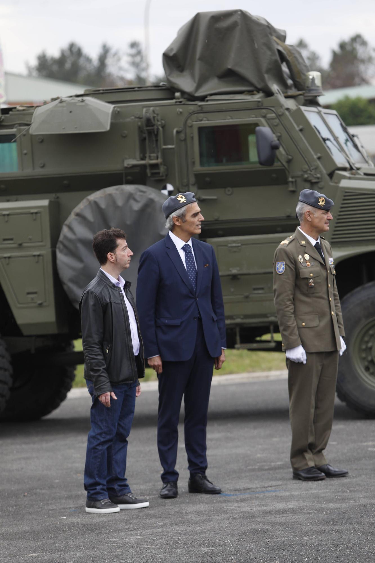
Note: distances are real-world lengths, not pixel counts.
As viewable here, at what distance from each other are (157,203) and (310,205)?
167 inches

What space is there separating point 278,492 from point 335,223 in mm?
5653

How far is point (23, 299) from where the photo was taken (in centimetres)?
1756

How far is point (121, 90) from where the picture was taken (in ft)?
59.9

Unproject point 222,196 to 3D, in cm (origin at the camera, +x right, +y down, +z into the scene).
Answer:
(33, -80, 1762)

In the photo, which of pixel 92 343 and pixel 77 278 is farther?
pixel 77 278

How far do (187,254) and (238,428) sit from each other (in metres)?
5.71

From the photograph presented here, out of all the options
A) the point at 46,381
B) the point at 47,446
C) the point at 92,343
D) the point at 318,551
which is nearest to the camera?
the point at 318,551

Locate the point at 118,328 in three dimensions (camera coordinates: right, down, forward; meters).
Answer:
(-0.42, 0.29, 11.42)

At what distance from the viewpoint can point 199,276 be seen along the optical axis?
12251 millimetres

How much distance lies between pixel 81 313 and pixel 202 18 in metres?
7.19

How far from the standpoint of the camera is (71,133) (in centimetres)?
1766

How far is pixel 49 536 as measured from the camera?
10266mm

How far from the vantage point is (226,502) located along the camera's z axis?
11.5 meters

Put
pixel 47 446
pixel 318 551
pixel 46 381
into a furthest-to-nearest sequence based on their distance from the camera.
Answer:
1. pixel 46 381
2. pixel 47 446
3. pixel 318 551

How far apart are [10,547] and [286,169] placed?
26.5ft

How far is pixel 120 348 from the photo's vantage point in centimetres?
1143

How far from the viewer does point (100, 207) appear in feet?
55.8

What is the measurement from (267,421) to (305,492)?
22.0 feet

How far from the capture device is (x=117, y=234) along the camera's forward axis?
11.6 m

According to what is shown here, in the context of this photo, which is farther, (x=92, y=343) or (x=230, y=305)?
(x=230, y=305)

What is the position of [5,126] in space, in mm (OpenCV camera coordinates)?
(-1783, -1515, 18347)

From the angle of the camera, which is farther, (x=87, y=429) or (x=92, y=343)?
(x=87, y=429)
